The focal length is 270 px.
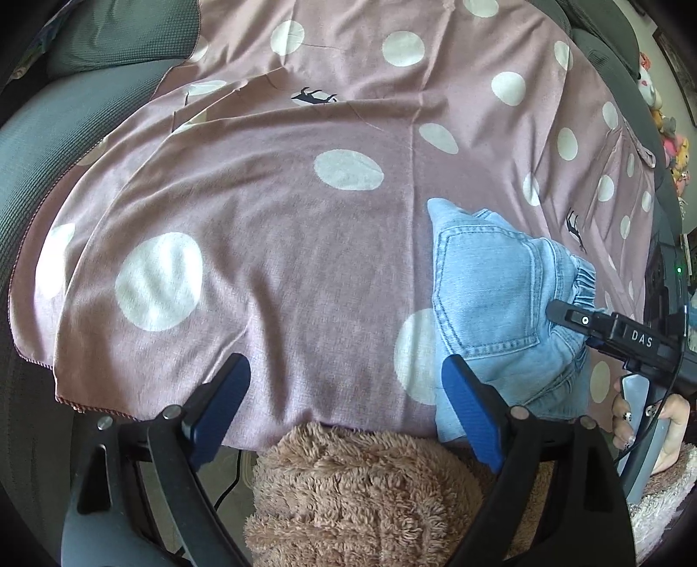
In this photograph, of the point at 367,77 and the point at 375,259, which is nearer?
the point at 375,259

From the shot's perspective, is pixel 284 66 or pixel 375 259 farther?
pixel 284 66

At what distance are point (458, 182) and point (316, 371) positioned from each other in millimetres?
275

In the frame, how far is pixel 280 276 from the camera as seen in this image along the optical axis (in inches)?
6.79

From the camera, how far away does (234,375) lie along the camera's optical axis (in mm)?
95

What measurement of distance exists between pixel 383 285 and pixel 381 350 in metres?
0.047

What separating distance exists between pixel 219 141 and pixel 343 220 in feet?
0.487

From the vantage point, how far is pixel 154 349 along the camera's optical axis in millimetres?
129

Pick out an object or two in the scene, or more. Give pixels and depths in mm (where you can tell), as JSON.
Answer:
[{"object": "grey sofa", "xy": [65, 131]}, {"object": "jeans", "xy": [492, 305], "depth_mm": 172}]

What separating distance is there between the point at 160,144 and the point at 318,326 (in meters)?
0.241

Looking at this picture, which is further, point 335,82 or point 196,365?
point 335,82

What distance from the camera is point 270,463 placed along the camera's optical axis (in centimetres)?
13.8

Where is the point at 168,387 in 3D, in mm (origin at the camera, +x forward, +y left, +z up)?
(127, 111, -63)

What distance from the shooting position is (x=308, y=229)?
0.197 meters

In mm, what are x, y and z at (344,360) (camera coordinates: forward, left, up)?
(163, 3, -47)

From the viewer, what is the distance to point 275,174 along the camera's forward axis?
0.212 m

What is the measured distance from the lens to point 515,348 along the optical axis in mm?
164

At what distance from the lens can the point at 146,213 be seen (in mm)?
151
